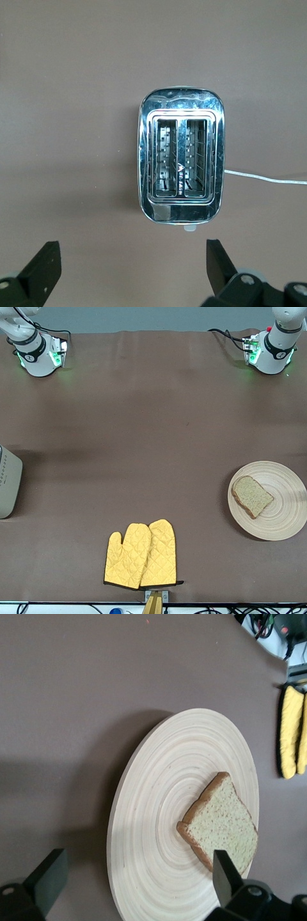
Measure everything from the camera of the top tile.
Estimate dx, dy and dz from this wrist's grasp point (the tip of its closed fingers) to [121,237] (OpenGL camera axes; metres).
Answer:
(-0.070, -0.158, -0.481)

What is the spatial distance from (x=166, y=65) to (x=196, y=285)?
57.4 centimetres

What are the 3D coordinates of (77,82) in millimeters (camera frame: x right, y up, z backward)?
(-187, 176, -608)

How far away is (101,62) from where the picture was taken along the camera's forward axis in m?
0.603

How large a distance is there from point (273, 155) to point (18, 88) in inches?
25.81

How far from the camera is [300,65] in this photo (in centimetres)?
59.8

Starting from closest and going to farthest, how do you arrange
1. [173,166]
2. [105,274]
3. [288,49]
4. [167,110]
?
[167,110] < [173,166] < [288,49] < [105,274]

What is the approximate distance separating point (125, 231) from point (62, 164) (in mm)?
238

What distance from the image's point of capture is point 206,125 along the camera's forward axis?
17.30 inches

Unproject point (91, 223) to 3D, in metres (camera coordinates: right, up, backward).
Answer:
(-0.163, -0.181, -0.641)

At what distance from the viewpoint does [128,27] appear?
595 millimetres

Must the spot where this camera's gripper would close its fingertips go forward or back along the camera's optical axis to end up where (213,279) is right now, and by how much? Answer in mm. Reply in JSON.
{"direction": "back", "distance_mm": 31}

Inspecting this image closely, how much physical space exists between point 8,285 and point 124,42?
1.946ft

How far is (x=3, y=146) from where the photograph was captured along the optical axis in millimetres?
622

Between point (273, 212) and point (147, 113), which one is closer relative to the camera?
point (147, 113)

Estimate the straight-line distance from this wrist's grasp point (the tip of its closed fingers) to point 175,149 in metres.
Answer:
0.297

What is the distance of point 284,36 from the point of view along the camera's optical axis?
1.942ft

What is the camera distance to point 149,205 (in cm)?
45.0

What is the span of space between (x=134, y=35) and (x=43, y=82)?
25.2 cm

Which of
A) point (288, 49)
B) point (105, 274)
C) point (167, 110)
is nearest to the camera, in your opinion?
point (167, 110)

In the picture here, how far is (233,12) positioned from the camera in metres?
0.589

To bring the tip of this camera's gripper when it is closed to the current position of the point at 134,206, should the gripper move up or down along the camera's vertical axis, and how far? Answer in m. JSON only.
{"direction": "down", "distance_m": 0.077}

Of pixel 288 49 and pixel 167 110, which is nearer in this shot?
pixel 167 110

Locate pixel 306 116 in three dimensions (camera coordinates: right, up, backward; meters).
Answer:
(0.374, 0.092, -0.608)

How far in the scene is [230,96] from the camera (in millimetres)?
607

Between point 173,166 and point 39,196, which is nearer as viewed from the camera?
point 173,166

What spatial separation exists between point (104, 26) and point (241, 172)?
49.4 cm
